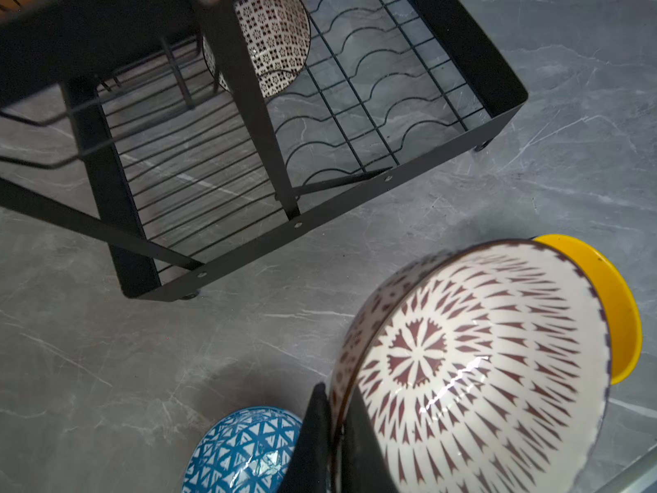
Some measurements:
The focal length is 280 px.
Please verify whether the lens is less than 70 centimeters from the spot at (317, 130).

yes

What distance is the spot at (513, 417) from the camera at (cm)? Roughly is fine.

13

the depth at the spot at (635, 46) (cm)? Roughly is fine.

35

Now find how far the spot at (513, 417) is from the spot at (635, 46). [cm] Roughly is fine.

51

